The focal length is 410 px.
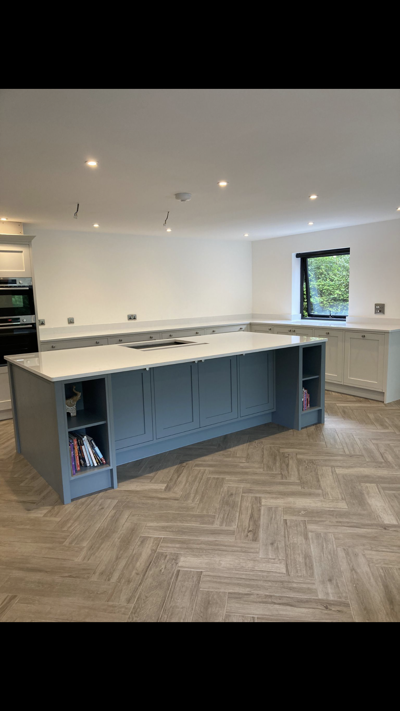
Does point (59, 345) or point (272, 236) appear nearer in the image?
point (59, 345)

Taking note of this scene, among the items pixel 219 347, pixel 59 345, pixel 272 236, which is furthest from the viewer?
pixel 272 236

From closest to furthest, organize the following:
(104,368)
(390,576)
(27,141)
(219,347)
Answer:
(390,576)
(27,141)
(104,368)
(219,347)

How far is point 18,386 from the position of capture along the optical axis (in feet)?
10.9

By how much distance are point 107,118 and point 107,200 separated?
1833 millimetres

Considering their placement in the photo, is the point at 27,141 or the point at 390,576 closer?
the point at 390,576

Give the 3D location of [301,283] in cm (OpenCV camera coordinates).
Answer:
(169, -120, 684)

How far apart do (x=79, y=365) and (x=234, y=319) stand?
4.73m

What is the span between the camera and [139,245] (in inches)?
240

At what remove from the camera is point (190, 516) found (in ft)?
8.09

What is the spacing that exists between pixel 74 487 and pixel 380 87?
2.66m

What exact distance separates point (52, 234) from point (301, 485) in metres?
4.41

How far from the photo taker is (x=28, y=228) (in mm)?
5121

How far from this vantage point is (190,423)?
347 cm

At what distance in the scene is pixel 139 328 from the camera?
6.14 m

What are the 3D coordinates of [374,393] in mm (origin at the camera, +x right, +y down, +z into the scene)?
(2142, 469, 5039)

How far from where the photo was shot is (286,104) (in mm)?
1851

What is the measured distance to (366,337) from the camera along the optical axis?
5000mm

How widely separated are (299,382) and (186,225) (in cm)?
264

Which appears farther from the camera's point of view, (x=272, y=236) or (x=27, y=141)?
(x=272, y=236)

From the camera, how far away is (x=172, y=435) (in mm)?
3359

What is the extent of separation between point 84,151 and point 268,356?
240 centimetres

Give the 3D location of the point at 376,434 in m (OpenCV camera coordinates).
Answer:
(1.64, 0.74, 3.82)
